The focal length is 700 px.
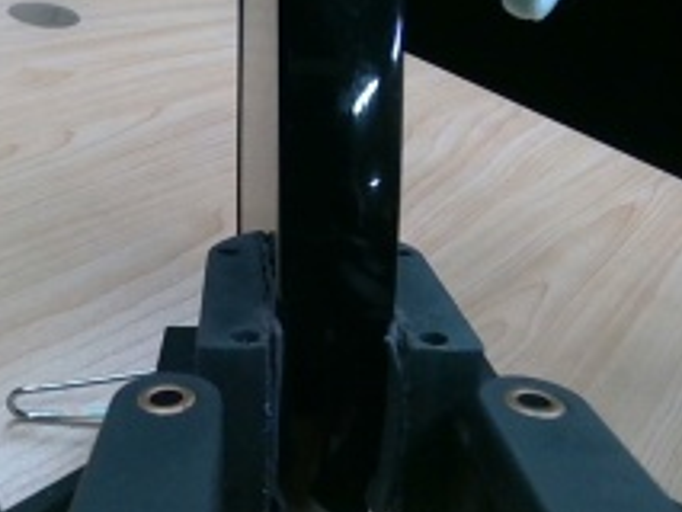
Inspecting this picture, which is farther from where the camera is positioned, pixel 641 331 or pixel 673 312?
pixel 673 312

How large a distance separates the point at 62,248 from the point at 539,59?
60.3cm

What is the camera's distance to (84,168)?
0.33 meters

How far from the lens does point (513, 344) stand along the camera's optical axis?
0.31 meters

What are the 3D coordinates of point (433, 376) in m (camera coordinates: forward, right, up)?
(0.080, 0.010, -0.013)

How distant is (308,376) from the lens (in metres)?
0.08

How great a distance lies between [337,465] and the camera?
0.08m

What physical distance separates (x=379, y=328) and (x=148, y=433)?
0.096ft

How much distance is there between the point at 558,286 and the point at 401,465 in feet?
0.97

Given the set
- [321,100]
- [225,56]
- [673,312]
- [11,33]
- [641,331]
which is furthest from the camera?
[225,56]

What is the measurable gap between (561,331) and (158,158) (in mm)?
213

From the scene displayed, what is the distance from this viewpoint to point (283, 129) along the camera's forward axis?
0.250 ft

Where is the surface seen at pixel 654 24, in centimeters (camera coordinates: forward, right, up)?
(68.6, 28.5, 21.5)

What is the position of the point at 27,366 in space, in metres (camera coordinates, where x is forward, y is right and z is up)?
(0.221, -0.105, -0.037)

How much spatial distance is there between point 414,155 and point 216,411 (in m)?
0.38

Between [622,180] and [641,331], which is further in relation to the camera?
[622,180]

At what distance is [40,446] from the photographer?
200 millimetres

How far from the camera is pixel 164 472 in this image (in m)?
0.06

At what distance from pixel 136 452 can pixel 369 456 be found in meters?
0.03

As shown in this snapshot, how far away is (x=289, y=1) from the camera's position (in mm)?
74

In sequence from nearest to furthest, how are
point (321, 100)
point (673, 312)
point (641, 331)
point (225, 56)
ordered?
point (321, 100) → point (641, 331) → point (673, 312) → point (225, 56)

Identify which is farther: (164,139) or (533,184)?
(533,184)

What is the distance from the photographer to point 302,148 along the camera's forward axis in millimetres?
77
